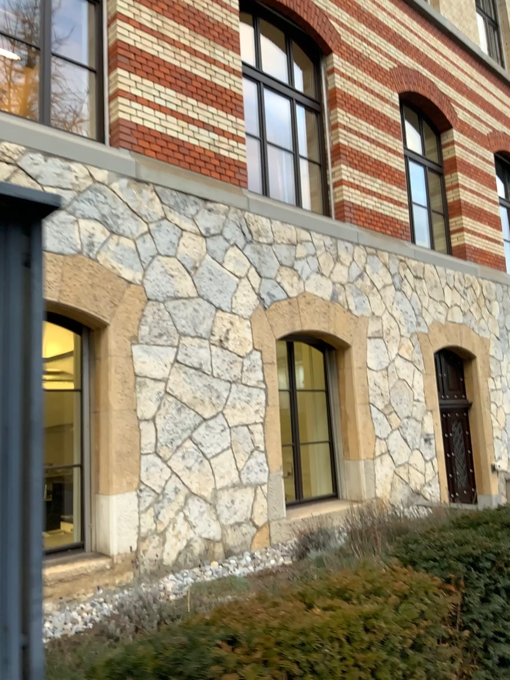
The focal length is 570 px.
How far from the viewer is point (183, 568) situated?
460cm

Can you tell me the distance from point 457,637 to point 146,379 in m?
3.33

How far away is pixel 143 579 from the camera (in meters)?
4.48

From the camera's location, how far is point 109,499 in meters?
4.59

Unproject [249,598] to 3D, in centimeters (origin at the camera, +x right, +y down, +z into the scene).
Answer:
(-1, 84, 179)

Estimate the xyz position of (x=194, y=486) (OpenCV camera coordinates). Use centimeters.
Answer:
(-53, 134, 496)

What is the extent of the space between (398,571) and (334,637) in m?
0.58

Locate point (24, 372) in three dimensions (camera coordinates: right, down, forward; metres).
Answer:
(-0.54, 0.09, 1.33)

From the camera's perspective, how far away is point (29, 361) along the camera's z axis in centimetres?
134

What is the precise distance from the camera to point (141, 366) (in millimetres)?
4793

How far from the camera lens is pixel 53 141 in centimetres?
461

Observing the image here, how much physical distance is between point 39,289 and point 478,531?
2.04 metres

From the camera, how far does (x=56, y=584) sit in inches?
165

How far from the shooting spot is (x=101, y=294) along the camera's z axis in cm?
466

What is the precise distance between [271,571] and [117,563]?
2073 mm

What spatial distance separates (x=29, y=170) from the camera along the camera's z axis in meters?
4.36

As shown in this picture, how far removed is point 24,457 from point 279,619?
839 millimetres
